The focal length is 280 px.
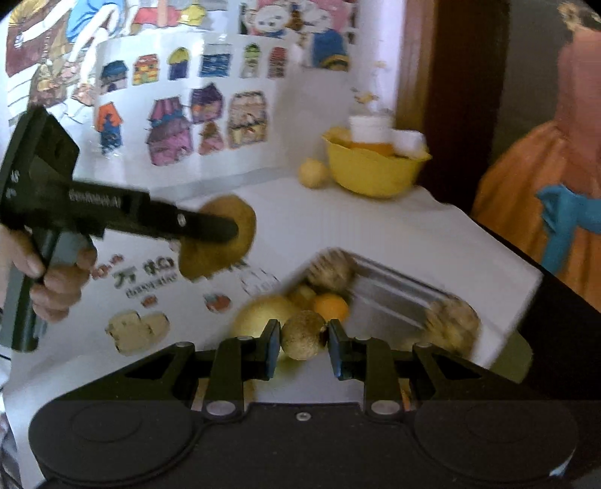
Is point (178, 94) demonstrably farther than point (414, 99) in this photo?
No

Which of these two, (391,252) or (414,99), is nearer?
(391,252)

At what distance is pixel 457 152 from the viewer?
656 millimetres

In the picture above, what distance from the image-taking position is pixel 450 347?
217 millimetres

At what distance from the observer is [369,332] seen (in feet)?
0.875

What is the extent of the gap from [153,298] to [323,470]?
0.977 feet

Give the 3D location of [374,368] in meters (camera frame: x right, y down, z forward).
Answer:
(0.020, 0.031, 0.074)

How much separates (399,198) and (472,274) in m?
0.231

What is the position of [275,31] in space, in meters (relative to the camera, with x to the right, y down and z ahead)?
(-0.049, -0.404, 0.377)

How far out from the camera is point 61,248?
0.151 metres

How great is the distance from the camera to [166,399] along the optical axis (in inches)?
2.15

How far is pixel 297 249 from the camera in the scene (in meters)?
0.375

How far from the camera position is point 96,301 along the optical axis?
265 millimetres

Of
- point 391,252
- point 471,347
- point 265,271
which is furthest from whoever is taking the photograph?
point 391,252

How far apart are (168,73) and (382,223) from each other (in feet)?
1.383

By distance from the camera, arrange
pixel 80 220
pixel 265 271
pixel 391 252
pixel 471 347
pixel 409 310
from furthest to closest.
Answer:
pixel 391 252
pixel 265 271
pixel 409 310
pixel 471 347
pixel 80 220

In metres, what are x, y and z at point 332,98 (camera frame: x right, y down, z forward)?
(0.063, -0.339, 0.524)

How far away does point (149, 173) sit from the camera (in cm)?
39.9

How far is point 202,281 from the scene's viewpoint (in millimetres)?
314

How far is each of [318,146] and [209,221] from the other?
46.4 cm

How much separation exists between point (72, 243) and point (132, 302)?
0.443ft

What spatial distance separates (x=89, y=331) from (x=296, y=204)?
0.371 m

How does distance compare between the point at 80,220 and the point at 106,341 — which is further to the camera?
the point at 106,341
